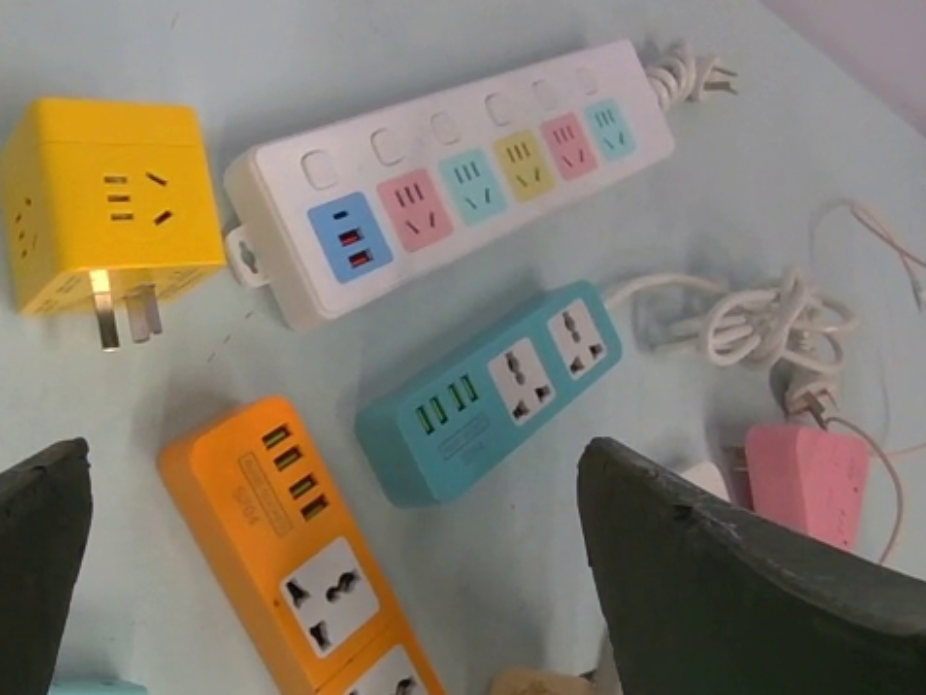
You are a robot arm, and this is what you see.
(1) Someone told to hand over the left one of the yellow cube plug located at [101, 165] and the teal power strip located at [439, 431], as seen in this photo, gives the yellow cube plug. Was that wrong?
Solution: no
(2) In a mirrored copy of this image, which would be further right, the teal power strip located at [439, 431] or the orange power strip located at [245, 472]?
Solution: the orange power strip
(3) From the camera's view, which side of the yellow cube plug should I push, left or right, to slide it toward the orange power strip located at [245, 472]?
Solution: left
